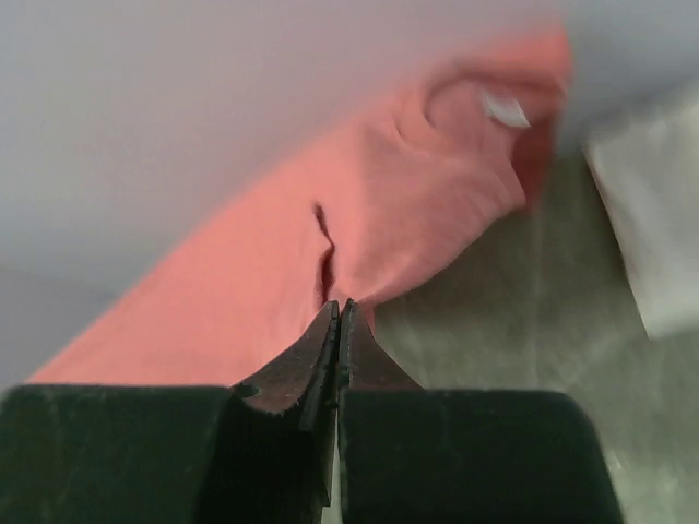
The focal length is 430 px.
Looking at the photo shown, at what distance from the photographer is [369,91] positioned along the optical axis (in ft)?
1.40

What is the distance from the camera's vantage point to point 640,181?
0.43 metres

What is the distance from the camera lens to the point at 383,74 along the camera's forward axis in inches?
16.09

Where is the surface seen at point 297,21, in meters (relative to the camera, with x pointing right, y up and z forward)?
(-0.052, 0.203, 0.362)

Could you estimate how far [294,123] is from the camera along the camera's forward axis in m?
0.46

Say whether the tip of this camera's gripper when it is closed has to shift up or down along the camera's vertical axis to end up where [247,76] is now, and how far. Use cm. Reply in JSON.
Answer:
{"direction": "up", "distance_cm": 19.4}

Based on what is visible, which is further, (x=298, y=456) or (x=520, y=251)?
(x=520, y=251)

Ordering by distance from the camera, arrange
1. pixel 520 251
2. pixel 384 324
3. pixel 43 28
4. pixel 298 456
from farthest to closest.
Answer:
pixel 384 324, pixel 520 251, pixel 43 28, pixel 298 456

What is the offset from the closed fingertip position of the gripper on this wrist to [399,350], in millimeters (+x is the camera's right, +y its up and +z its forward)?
(61, -106, 439)

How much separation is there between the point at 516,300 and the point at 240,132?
0.36 metres

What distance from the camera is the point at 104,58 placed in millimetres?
392

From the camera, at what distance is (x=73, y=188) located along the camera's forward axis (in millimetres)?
560

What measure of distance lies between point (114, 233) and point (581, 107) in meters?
0.66

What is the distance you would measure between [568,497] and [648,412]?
436 mm

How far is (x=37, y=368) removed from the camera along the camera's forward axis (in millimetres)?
765

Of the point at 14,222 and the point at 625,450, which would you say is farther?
the point at 14,222

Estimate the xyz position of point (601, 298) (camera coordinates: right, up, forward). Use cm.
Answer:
(24.6, -3.9, 43.3)

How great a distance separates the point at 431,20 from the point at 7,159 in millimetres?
514

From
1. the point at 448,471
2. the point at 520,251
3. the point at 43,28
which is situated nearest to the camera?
the point at 448,471

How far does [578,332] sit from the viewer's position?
43.6 centimetres

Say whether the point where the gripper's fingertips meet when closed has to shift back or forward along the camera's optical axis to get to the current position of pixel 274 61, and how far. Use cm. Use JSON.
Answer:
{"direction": "forward", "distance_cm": 24.7}

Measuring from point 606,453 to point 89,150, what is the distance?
2.060ft

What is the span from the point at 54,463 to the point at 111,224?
0.70 metres

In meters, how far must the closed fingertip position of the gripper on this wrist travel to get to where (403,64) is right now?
0.32

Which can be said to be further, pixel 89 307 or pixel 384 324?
pixel 89 307

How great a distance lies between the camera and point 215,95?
42.9cm

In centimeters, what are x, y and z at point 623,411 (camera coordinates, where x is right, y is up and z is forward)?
(24.0, -13.7, 38.6)
